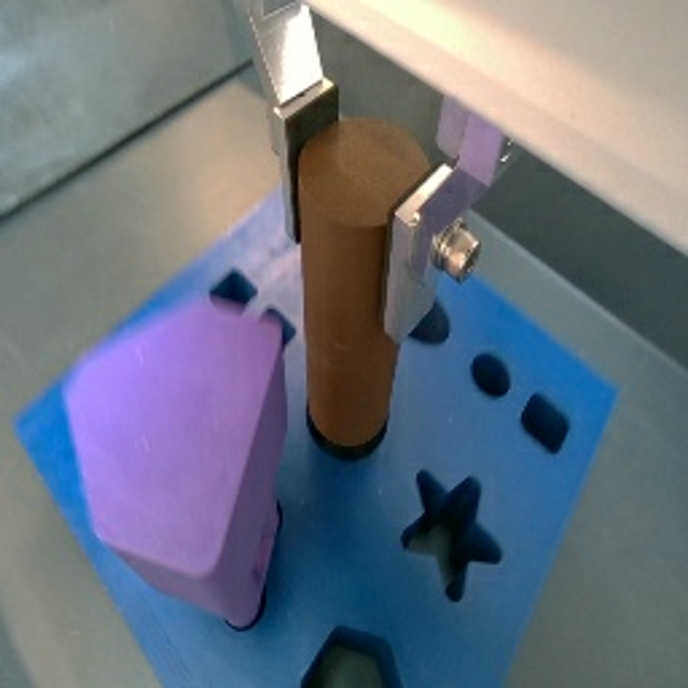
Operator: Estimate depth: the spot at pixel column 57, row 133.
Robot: 35.3 cm or so.
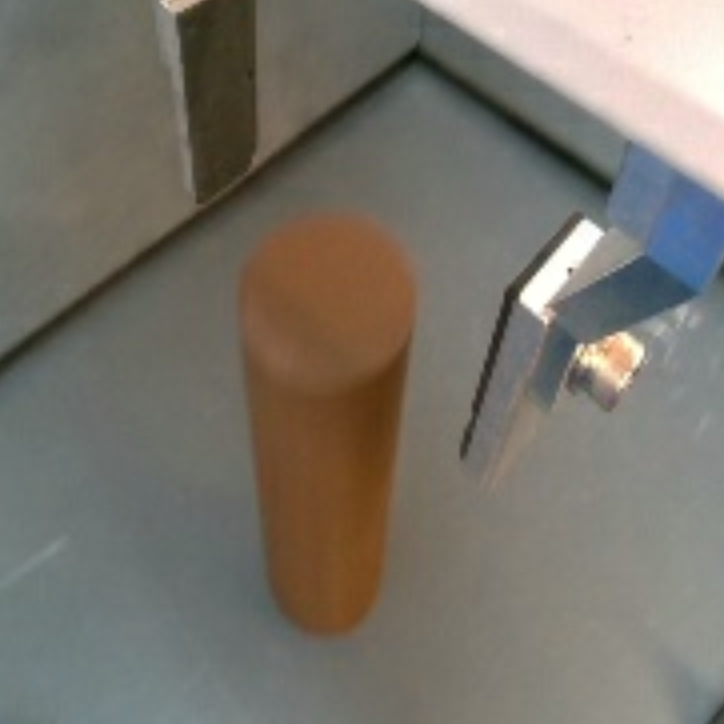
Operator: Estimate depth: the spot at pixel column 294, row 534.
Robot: 16.6 cm or so.
